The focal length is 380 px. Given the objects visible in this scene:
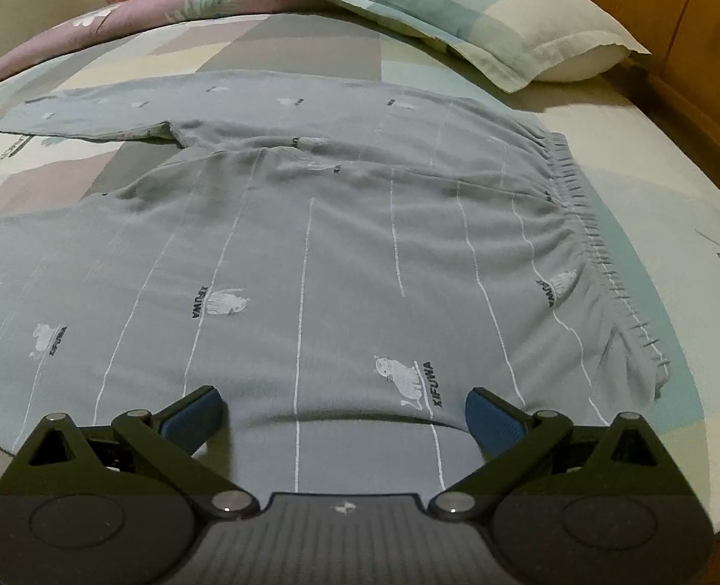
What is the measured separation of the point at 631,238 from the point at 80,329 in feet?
1.185

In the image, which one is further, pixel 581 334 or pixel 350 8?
pixel 350 8

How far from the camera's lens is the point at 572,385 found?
0.495ft

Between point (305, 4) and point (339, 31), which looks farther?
point (305, 4)

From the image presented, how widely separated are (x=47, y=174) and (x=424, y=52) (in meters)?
0.518

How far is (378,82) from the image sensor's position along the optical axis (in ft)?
1.205

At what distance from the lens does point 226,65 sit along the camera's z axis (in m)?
0.414

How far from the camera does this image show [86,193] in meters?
0.236

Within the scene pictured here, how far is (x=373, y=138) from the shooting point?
0.276 metres

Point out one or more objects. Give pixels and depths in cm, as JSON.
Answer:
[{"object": "pastel patchwork bed", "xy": [663, 199], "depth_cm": 27.9}]

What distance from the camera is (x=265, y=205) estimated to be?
0.716 ft

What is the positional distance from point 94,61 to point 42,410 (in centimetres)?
79.7

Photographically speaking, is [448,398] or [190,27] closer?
[448,398]

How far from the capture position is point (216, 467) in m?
0.125

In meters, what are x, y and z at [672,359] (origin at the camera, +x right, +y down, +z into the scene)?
(0.184, 0.037, 0.163)

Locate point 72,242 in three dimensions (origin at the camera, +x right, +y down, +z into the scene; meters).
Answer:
(-0.189, -0.035, 0.196)

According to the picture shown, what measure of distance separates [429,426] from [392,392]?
0.020m

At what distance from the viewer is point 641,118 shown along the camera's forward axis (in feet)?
1.499
